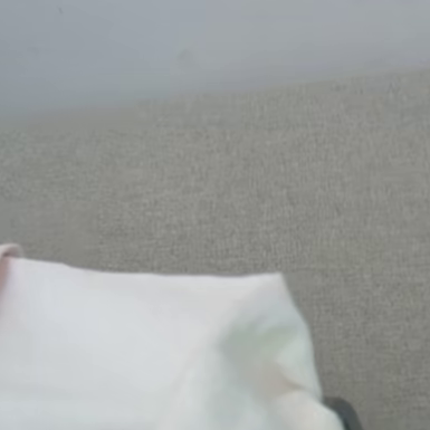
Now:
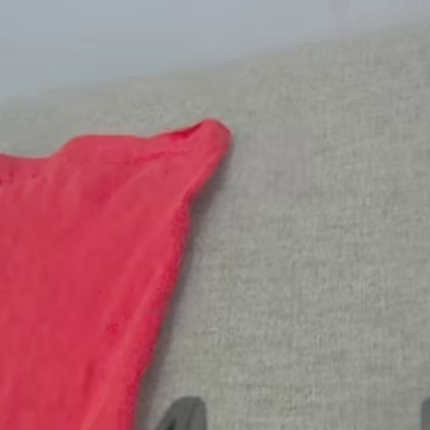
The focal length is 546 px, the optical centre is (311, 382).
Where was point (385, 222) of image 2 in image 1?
[171, 259]
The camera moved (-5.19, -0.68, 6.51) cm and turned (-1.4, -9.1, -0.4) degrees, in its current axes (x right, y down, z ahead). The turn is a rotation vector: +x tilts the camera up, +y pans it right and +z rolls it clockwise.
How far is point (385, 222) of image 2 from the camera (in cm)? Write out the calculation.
Same point in image 1: (171, 259)
Lens distortion: small
Corrected for the turn = (171, 259) rotated by (1.4, 9.1, 0.4) degrees = (261, 248)
Shift in x = 261 − 385 = -124 px
Pixels from centre = 261 − 311 = -50 px
Depth = (focal length × move right − pixels from centre × move ahead) / shift = (546 × (-5.19) − (-50) × 6.51) / (-124) = (-2833.74 − (-325.5)) / (-124) = -2508.24 / (-124) = 20.2 cm
